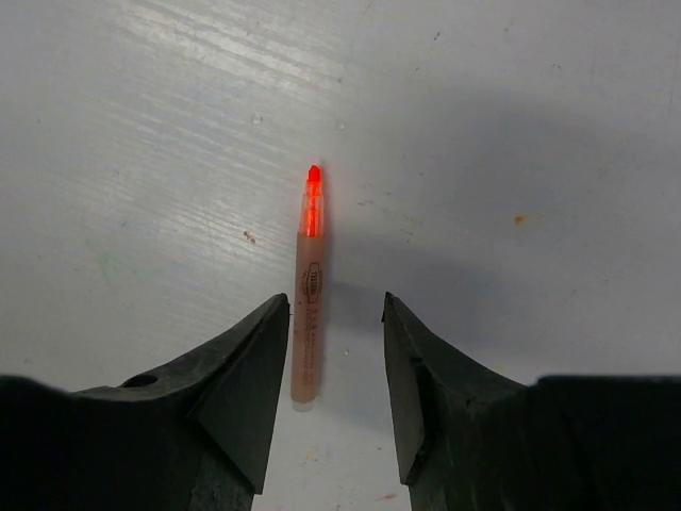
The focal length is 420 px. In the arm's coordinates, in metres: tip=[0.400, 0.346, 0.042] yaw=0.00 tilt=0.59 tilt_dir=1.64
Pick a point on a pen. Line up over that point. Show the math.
Pen: pixel (311, 233)
Going straight down, the gripper lands at: (339, 281)
Error right in the image ≈ -0.011 m
Error up in the image ≈ 0.021 m
Image right, in the arm's axes = (cos(yaw), sin(yaw)) = (cos(0.00), sin(0.00)) = (1.000, 0.000)
Image up, in the arm's axes = (-sin(yaw), cos(yaw)) = (0.000, 1.000)
Move = error right · image right + error up · image up = -0.011 · (1.000, 0.000) + 0.021 · (0.000, 1.000) = (-0.011, 0.021) m
Target = tip + move = (0.400, 0.346) + (-0.011, 0.021) = (0.389, 0.367) m
Length of the move = √((-0.011)² + 0.021²) = 0.024 m
Lined up to begin with (within 0.02 m)? 0.024 ≥ 0.02, so no
